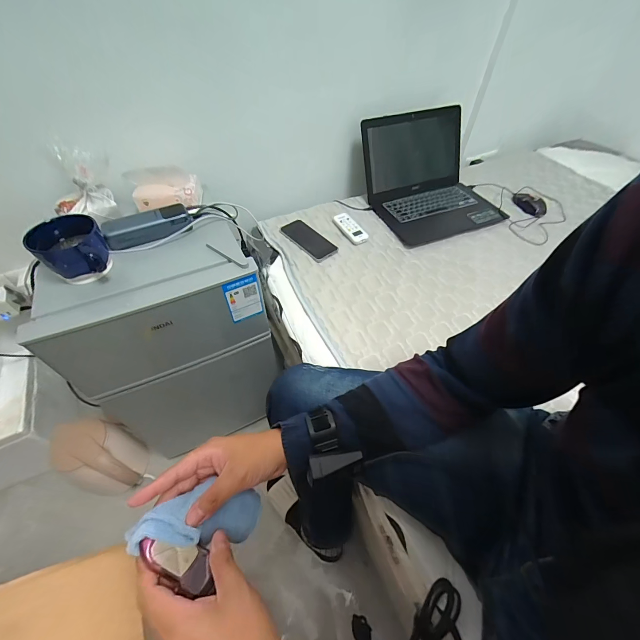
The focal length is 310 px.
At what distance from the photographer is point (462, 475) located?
0.414 meters

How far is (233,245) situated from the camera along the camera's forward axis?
0.676m

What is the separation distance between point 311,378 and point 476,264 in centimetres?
59.4

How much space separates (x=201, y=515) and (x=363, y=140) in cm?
101.7

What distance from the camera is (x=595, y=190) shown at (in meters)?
1.048

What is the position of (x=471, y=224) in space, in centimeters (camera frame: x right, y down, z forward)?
(44.7, -28.0, 90.8)

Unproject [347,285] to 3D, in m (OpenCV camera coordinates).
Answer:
(0.067, -0.085, 0.760)

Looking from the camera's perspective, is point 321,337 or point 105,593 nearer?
point 105,593

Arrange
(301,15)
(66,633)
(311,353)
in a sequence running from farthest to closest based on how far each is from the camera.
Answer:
(311,353) > (301,15) > (66,633)

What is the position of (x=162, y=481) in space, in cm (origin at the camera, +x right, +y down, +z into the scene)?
(-17.2, 17.7, 33.7)

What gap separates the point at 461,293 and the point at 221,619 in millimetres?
736

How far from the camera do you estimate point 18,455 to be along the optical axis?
0.812m

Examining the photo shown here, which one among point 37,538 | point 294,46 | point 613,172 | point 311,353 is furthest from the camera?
point 613,172

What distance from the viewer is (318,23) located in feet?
1.285

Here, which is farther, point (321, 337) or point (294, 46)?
point (321, 337)

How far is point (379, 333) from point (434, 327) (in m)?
0.125

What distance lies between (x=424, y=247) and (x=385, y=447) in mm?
627

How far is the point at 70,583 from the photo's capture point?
0.961ft

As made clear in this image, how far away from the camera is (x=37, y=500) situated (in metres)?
0.894

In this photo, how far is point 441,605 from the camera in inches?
16.44

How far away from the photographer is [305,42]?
1.523ft

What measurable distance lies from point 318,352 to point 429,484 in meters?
0.316

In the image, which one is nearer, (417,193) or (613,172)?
(417,193)
